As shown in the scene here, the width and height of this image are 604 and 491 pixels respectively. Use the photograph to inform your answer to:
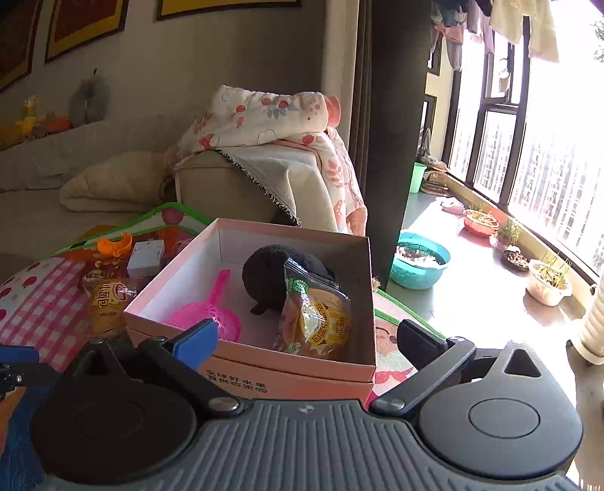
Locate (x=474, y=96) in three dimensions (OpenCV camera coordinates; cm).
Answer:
(196.3, -183.3, 246.3)

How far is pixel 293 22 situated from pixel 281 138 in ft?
3.04

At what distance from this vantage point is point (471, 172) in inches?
108.08

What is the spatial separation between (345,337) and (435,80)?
384.4 cm

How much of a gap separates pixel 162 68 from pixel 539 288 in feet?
7.69

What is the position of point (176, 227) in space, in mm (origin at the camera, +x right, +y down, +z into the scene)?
(-228, -48, 460)

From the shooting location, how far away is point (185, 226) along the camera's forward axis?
18.20 inches

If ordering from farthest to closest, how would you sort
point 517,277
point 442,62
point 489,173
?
1. point 442,62
2. point 489,173
3. point 517,277

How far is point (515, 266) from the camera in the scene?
1556mm

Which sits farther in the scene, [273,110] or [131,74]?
[131,74]

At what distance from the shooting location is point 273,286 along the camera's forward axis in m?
0.27

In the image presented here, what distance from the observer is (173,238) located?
1.432ft

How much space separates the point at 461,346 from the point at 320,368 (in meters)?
0.11

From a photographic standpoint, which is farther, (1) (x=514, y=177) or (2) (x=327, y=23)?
(1) (x=514, y=177)

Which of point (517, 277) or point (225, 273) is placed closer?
point (225, 273)

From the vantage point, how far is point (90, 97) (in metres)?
0.97

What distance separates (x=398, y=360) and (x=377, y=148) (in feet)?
2.62

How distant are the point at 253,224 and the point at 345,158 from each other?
15.55 inches

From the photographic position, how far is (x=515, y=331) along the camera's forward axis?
3.438ft

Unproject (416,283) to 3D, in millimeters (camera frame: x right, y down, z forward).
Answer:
(521, 138, 1250)

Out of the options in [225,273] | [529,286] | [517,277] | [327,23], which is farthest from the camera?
[517,277]

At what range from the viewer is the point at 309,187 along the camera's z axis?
431mm

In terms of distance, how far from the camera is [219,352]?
0.604 ft
